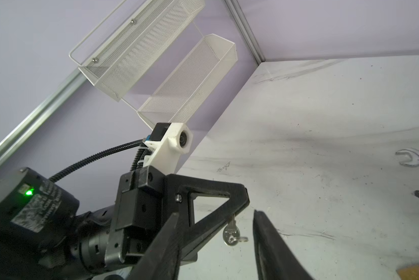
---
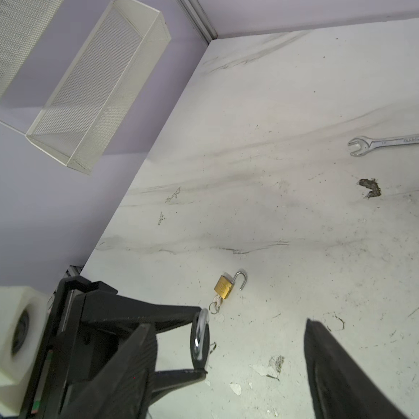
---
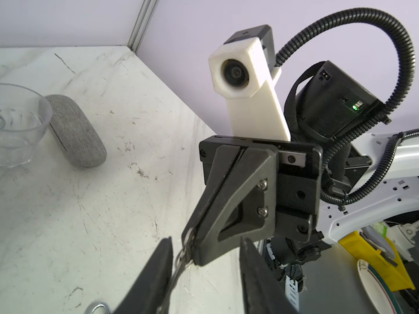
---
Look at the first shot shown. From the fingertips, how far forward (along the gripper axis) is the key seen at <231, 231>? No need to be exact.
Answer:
3 cm.
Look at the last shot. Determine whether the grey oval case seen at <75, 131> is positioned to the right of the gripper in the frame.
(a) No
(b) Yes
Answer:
a
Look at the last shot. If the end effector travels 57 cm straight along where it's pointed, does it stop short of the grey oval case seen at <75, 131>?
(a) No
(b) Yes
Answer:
a
